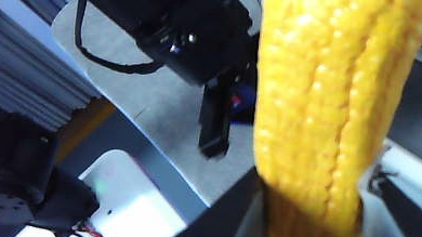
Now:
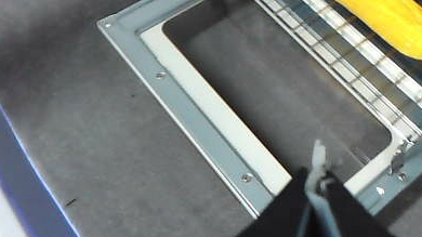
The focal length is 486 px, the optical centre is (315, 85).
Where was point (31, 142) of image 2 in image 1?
[200, 182]
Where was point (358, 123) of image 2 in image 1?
out of view
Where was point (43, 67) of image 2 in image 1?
[196, 126]
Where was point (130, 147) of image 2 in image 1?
hidden
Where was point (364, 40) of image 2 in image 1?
out of view
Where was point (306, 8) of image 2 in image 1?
hidden
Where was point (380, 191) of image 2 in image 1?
out of view
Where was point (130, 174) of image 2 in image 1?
hidden
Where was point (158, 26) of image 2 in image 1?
hidden
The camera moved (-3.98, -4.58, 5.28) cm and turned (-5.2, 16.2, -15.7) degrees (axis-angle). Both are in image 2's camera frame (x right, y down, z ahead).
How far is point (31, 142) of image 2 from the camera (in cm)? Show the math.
In image 1: (200, 182)
Lens distortion: small
With the camera's turn undone = (200, 182) rotated by (5.2, -16.2, 15.7) degrees = (24, 88)
Disparity in y = 88 - 142 = -54 px
Pixels from centre = 88 - 85 = 3 px
Depth = (focal length * move down - pixels from centre * move ahead) / disparity = (486 * (-4.58) - 3 * 5.28) / (-54) = (-2225.88 - 15.84) / (-54) = -2241.72 / (-54) = 41.5 cm
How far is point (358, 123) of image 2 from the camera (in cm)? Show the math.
In image 1: out of view, so can't triangulate
Estimated depth ≈ 44.8 cm
